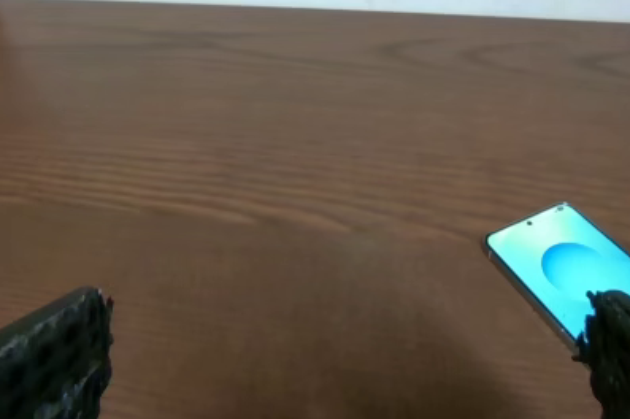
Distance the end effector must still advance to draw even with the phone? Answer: 166 millimetres
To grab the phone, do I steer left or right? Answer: right
